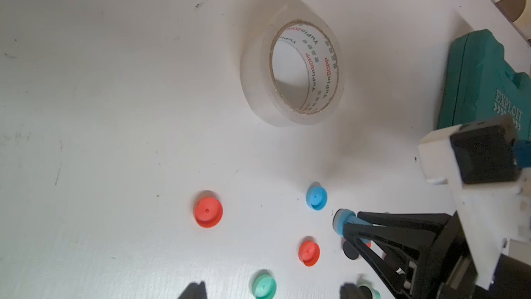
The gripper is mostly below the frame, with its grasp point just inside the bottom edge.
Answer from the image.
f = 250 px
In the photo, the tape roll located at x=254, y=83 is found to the left of the gripper.
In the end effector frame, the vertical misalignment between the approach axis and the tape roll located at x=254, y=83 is 37 mm up.
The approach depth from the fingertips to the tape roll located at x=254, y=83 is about 167 mm.
